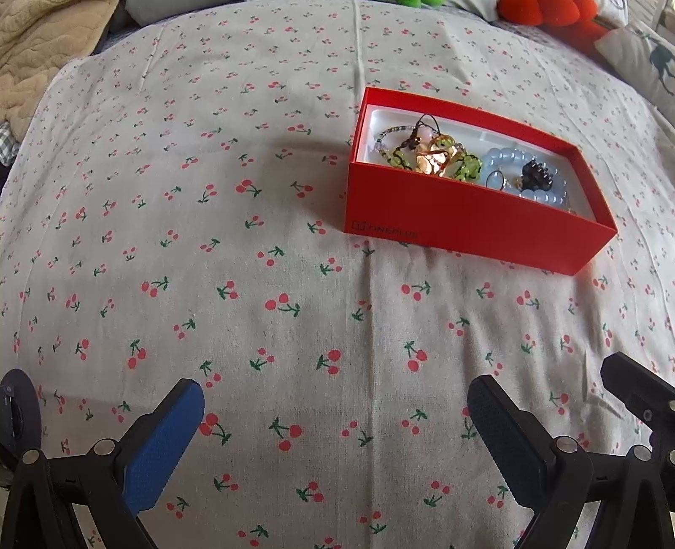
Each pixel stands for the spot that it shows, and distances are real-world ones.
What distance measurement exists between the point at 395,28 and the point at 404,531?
52.1 centimetres

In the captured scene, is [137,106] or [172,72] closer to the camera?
[137,106]

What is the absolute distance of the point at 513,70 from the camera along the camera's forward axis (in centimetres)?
31.4

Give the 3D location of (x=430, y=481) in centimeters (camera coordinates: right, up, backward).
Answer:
(4.5, -9.5, -12.1)

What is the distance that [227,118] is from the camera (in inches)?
9.61

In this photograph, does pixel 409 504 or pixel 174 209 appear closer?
pixel 409 504

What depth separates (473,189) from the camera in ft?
0.472

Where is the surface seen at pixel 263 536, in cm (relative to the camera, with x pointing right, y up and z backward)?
(-3.5, -12.0, -10.6)

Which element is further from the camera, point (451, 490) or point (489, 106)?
point (489, 106)

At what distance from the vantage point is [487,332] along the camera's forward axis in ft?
0.546

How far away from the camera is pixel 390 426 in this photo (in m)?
0.137

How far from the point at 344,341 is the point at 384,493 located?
0.269 ft

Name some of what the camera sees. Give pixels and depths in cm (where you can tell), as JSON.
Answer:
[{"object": "red open box", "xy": [472, 220], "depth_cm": 16.4}, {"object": "pale blue bead bracelet", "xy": [538, 198]}, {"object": "thin ring", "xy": [495, 180]}]

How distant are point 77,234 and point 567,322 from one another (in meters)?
0.383

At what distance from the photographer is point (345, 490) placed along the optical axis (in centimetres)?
12.0

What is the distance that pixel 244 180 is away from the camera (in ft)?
0.666

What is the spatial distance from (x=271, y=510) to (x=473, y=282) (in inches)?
6.77

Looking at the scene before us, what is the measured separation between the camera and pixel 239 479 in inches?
4.74
